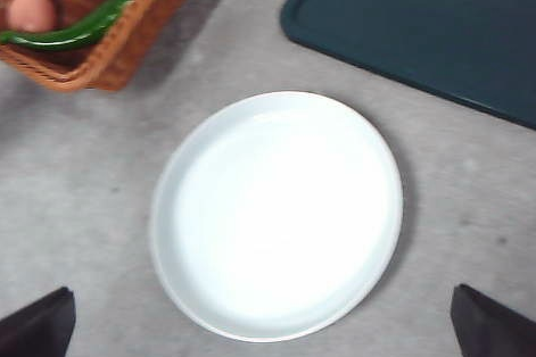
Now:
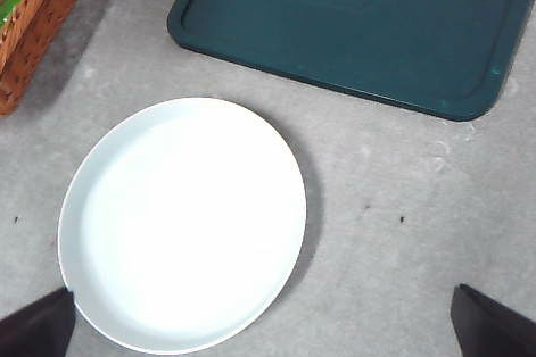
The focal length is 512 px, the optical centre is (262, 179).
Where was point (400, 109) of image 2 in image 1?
[514, 125]
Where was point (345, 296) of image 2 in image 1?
[430, 311]
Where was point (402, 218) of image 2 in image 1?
[502, 240]
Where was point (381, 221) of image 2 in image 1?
[478, 239]
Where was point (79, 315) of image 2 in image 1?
[162, 288]
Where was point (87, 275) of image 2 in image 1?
[175, 252]
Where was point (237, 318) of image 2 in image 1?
[315, 316]
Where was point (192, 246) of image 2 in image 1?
[278, 237]
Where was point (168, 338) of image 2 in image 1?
[245, 324]
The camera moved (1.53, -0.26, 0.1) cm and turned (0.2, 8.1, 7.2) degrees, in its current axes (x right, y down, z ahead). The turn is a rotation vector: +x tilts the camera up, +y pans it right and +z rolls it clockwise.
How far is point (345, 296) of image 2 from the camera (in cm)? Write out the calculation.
Match in image 1: (430, 311)
Lens distortion: small
Without the rotation = (430, 311) rotated by (-0.2, -8.1, -7.2) degrees = (368, 291)
Disparity in x = 368 - 345 = 23 px
Pixels from centre = 368 - 262 = 106 px
Depth = (focal length × move right - pixels from centre × move ahead) / disparity = (512 × 1.53 - 106 × 0.1) / 23 = (783.36 - 10.6) / 23 = 772.76 / 23 = 33.6 cm
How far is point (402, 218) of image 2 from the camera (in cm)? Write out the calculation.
Match in image 1: (502, 240)
Lens distortion: small
Without the rotation = (502, 240) rotated by (-0.2, -8.1, -7.2) degrees = (424, 214)
Disparity in x = 424 - 402 = 22 px
Pixels from centre = 424 - 262 = 162 px
Depth = (focal length × move right - pixels from centre × move ahead) / disparity = (512 × 1.53 - 162 × 0.1) / 22 = (783.36 - 16.2) / 22 = 767.16 / 22 = 34.9 cm
